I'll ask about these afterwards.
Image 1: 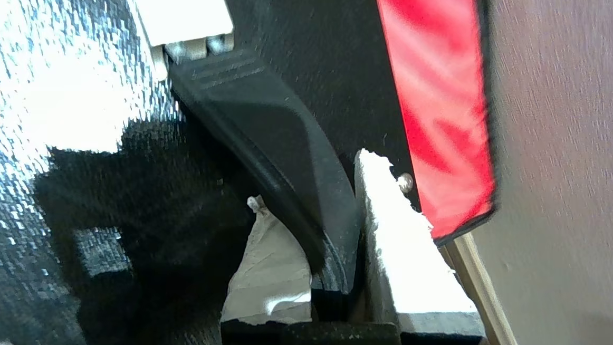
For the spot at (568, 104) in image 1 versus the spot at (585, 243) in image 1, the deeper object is the spot at (585, 243) in image 1.
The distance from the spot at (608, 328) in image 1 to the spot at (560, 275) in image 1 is 6.2cm.
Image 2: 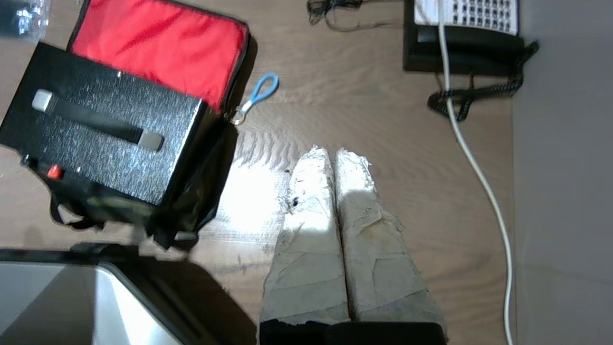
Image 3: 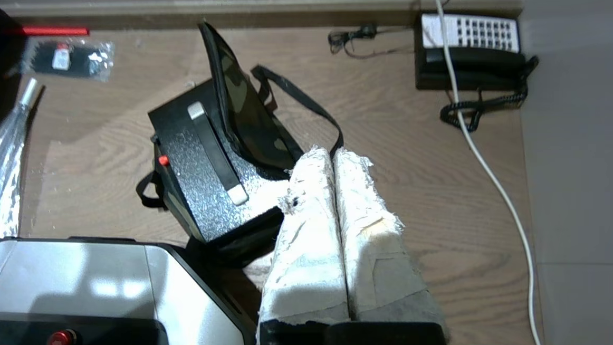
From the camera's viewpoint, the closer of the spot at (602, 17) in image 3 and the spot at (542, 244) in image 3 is the spot at (602, 17) in image 3.
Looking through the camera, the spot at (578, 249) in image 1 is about 32.2cm away.
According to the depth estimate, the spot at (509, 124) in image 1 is 31.7cm from the camera.
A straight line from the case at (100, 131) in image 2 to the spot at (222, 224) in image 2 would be 24.9cm long.
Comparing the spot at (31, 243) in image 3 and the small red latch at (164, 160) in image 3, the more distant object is the small red latch at (164, 160) in image 3.
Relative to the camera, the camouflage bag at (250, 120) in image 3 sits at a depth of 55.1cm.
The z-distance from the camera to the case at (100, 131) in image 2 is 48.6cm.
